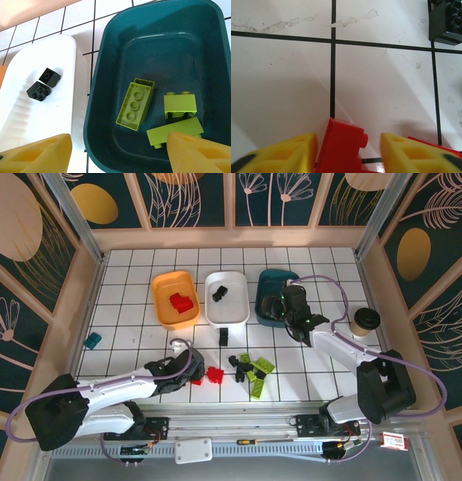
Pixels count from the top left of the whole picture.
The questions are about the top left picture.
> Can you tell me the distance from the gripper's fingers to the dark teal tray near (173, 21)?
226 millimeters
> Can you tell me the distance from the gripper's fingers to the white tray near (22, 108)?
280 millimeters
